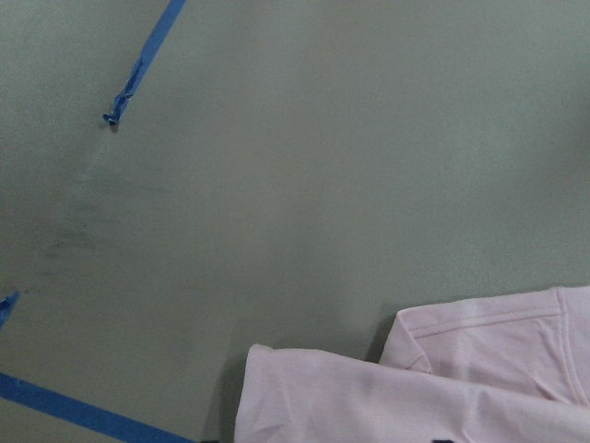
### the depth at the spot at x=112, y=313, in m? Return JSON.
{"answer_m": 0.223}

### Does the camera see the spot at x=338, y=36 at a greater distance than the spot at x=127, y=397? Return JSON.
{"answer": true}

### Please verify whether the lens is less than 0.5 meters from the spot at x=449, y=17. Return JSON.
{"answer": true}

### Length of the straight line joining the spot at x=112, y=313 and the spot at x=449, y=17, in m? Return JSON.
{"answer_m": 0.303}

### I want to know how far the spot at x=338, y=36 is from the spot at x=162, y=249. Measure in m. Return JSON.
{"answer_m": 0.189}

